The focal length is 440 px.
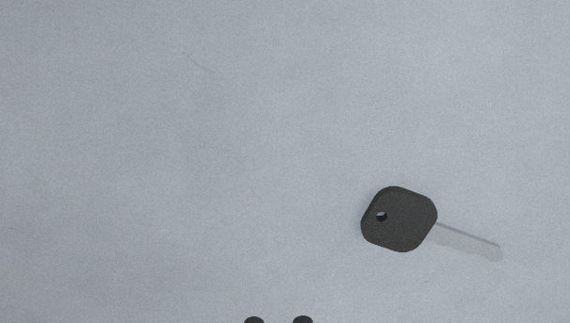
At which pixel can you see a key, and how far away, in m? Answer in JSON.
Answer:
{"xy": [416, 225], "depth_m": 0.146}

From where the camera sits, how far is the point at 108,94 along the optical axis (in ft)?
0.437

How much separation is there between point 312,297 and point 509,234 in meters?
0.077

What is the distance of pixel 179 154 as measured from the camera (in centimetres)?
14.2

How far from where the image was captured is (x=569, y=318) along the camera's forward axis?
0.170 m

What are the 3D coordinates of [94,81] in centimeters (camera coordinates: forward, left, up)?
(13.1, 5.5, 2.3)

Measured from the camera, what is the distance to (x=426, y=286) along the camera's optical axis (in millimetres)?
164

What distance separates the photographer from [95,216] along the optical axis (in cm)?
15.4

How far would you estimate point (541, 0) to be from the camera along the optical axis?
11.5 cm

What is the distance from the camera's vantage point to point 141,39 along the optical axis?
0.125 metres

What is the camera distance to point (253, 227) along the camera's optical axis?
0.505ft

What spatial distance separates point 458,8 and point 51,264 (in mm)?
162

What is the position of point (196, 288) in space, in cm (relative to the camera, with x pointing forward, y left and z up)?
(16.8, 3.4, -4.9)
